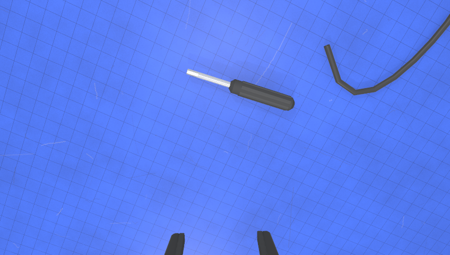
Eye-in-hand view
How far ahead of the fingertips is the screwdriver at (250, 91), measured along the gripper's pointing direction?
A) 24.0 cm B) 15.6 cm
B
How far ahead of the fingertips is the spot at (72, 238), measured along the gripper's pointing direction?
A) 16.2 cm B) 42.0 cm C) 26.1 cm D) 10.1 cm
A
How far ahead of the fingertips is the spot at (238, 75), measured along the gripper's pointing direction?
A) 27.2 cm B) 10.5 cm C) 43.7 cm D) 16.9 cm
D
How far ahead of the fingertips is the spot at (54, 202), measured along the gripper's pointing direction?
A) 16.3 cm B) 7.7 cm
A
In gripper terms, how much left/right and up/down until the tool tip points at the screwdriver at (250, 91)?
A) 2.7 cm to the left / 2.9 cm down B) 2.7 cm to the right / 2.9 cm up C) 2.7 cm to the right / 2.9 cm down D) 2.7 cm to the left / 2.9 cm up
B
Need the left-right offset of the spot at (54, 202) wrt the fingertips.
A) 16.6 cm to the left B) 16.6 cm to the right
A
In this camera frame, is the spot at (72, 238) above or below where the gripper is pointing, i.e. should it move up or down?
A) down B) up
A
